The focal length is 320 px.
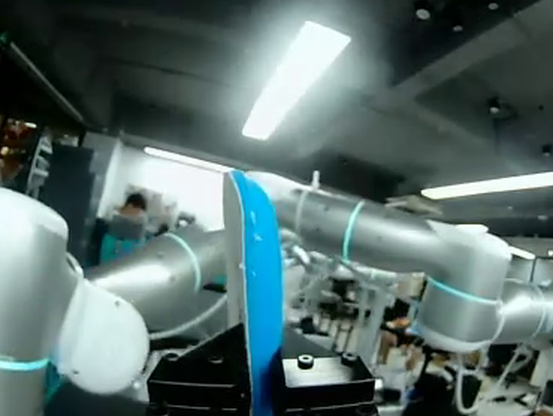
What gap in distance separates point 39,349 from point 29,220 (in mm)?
91

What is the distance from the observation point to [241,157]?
4.584m

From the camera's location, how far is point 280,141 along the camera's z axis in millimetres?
4357

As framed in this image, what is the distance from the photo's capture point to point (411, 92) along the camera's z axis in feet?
7.502

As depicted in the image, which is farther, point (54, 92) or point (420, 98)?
point (54, 92)

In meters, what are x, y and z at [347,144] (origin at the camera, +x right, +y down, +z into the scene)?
(0.947, -0.843, 4.082)

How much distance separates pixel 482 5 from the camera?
1.331 metres

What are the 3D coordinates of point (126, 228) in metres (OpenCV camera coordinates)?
(-0.973, 0.129, 1.891)

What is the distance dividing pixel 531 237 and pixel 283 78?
19.486 feet

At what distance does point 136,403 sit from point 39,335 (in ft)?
2.159

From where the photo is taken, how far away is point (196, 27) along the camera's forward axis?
8.149 ft

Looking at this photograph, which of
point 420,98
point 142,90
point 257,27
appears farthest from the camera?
point 142,90

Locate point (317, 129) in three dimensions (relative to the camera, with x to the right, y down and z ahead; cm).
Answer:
(50.0, -94.3, 371.4)

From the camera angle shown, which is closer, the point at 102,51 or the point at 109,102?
the point at 102,51

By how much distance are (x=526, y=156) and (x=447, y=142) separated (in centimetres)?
107.8

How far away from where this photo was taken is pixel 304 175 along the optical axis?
4762 millimetres

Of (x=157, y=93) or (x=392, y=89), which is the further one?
(x=157, y=93)

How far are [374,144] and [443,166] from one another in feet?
3.374

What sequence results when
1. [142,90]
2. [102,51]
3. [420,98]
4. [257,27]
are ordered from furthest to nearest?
[142,90]
[102,51]
[420,98]
[257,27]

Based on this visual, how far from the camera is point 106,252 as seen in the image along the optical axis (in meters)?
1.805

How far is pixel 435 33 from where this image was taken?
5.977 ft

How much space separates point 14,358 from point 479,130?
3603 mm

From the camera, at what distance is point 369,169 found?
475.2 cm
